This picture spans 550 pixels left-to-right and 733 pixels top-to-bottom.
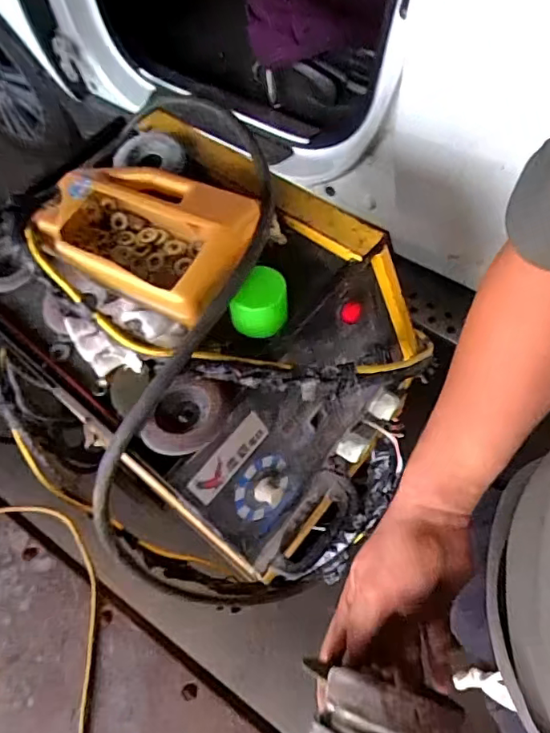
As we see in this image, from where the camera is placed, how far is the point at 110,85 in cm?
169.5

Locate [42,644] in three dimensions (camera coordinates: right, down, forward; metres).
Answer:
(-0.335, 0.401, 0.779)

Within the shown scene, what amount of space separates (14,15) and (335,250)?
1.61 m

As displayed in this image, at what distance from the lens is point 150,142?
724 millimetres

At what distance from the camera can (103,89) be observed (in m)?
1.71

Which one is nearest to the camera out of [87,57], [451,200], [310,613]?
[451,200]

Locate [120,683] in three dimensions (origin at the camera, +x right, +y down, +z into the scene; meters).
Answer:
(-0.213, 0.438, 0.745)

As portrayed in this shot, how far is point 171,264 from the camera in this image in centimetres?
62.2

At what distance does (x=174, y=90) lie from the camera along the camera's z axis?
1.63 m

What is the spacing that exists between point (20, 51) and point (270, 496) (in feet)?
6.59

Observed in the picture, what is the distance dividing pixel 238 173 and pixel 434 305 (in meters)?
0.75

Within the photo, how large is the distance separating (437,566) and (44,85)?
6.963ft

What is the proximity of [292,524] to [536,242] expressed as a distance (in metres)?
0.54

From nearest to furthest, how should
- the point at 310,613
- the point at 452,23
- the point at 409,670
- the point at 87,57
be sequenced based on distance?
the point at 409,670 < the point at 452,23 < the point at 310,613 < the point at 87,57

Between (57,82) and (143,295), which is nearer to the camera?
(143,295)

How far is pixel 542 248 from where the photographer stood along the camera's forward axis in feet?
1.14

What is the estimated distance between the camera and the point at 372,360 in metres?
0.73

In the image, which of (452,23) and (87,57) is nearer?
(452,23)

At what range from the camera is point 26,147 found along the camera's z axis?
2.08 m

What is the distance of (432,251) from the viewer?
1133 mm

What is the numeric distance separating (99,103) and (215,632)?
64.71 inches

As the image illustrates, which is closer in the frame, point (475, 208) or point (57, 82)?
point (475, 208)

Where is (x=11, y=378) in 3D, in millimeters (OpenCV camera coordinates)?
(-452, 19, 917)
